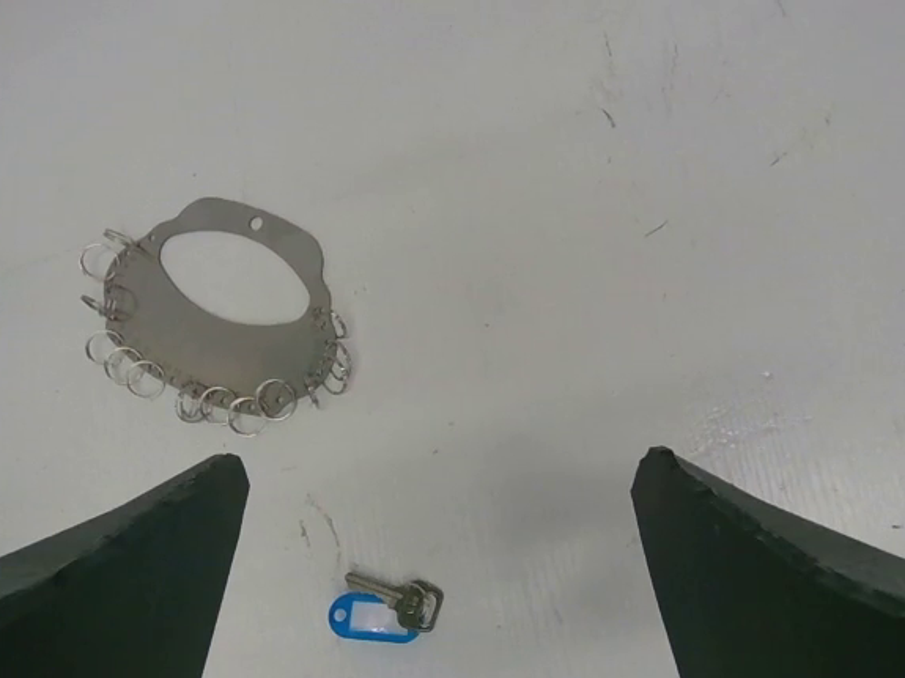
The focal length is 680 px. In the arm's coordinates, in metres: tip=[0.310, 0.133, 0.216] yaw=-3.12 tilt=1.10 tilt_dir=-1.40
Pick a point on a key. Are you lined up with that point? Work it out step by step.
Key: pixel (411, 598)
Where the gripper would land if lowered straight down: (559, 494)
Offset right in the picture ≈ -0.076 m
Offset up in the picture ≈ -0.051 m
Picture right, in the arm's axes = (cos(yaw), sin(yaw)) = (cos(-3.12), sin(-3.12)) = (-1.000, -0.022)
Picture up, in the arm's axes = (-sin(yaw), cos(yaw)) = (0.022, -1.000)
Move = offset right × picture right + offset up × picture up = -0.076 × (-1.000, -0.022) + (-0.051) × (0.022, -1.000) = (0.075, 0.053) m
Target = tip + move = (0.310, 0.133) + (0.075, 0.053) = (0.385, 0.186) m
Length of the move = √(0.075² + 0.053²) = 0.092 m
Lined up (within 0.02 m)? 0.092 ≥ 0.02, so no
